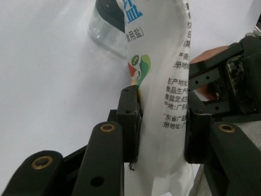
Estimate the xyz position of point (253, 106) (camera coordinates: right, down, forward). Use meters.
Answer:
(0.100, 0.007, 0.138)

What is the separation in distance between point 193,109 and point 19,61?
20.5cm

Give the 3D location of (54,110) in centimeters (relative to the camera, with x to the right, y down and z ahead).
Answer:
(-9.1, 1.5, 21.4)

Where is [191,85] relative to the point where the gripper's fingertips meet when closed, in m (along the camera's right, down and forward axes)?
(0.039, -0.018, 0.043)

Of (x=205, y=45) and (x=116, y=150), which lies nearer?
(x=116, y=150)

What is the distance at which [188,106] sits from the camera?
0.085 metres

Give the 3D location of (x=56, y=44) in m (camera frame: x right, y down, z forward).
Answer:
(-0.090, -0.066, 0.220)

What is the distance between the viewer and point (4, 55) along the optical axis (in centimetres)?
20.1

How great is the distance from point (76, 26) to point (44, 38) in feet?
0.138

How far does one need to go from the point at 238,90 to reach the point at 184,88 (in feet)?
0.311

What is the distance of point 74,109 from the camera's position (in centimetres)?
22.2

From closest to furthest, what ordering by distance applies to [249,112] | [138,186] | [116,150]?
1. [116,150]
2. [138,186]
3. [249,112]

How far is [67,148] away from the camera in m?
0.216

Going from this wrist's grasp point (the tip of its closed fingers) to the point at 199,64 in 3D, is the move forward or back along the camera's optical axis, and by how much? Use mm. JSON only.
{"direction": "forward", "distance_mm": 38}

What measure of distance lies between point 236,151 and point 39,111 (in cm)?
20.6

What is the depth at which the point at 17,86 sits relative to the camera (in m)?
0.203

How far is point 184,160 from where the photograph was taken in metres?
0.084

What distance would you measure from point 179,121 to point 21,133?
19.2cm

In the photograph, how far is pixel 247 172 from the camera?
0.164 ft

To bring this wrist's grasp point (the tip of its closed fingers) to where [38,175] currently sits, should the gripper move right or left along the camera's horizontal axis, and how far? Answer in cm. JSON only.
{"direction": "left", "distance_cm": 4.3}

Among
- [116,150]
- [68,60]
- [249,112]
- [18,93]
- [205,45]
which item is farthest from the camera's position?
[205,45]

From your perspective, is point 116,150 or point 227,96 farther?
point 227,96

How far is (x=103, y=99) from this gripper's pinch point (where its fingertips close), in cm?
13.3

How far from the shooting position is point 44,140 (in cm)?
20.8

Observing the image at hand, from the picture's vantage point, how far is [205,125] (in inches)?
3.06

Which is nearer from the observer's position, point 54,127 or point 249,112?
point 249,112

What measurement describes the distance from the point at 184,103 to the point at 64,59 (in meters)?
0.187
